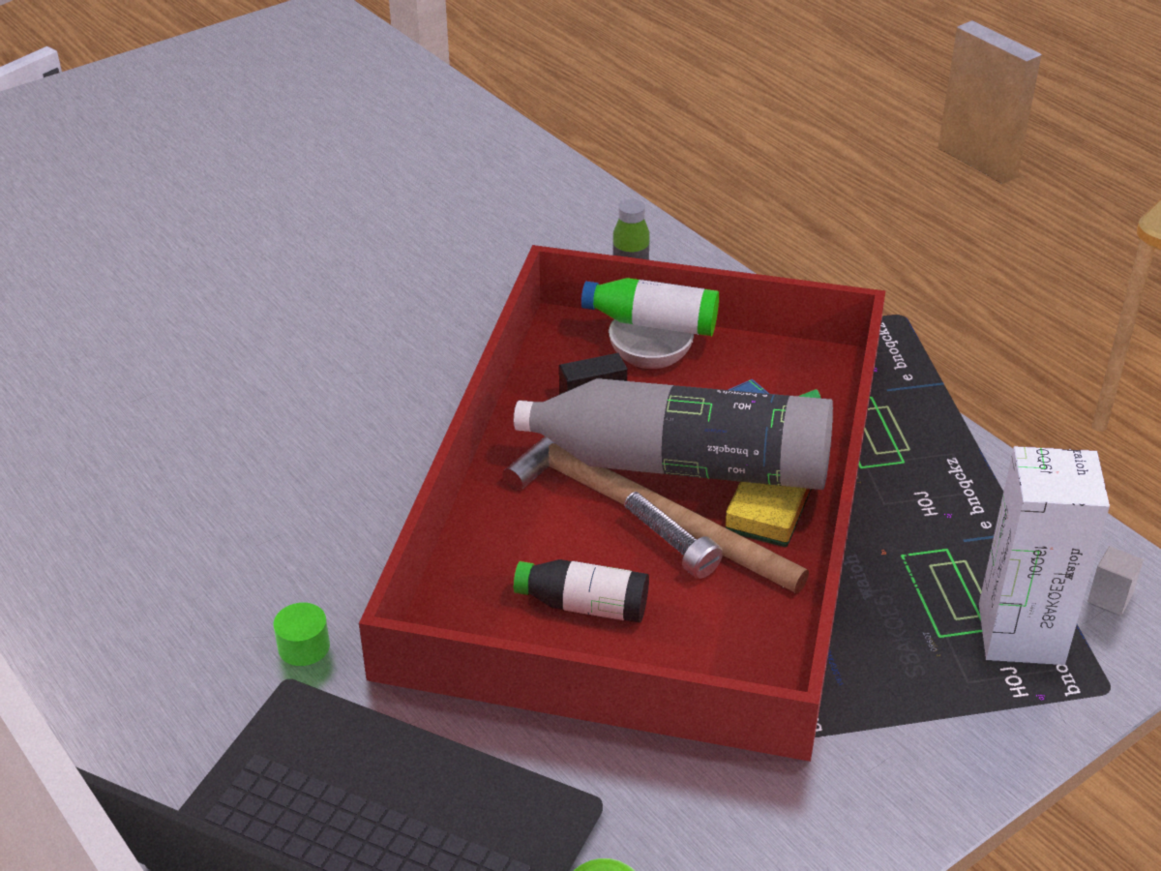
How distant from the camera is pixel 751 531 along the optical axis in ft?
5.244

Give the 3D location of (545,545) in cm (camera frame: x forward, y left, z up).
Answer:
(159.9, 3.4, -10.7)

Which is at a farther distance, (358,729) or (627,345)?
(627,345)

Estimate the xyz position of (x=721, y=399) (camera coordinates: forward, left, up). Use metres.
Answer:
(1.583, -0.136, 0.035)

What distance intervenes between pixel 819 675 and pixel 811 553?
0.232 m

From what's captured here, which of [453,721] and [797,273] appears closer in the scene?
[453,721]

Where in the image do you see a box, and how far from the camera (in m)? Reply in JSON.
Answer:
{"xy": [1042, 554], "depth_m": 1.397}

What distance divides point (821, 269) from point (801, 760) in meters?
2.288

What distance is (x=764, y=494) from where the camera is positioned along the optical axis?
1.613 m

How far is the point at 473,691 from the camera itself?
144.7 cm

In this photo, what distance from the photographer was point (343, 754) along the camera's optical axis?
4.578ft

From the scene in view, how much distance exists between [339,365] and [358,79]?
655 millimetres

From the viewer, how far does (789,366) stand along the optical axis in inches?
71.33

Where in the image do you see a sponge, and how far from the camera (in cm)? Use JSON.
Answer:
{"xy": [766, 512], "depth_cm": 159.3}

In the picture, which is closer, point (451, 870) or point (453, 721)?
point (451, 870)

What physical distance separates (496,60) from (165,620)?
9.884ft

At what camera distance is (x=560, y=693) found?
142.1 cm

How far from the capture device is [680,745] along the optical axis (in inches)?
55.75

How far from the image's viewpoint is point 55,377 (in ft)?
5.928
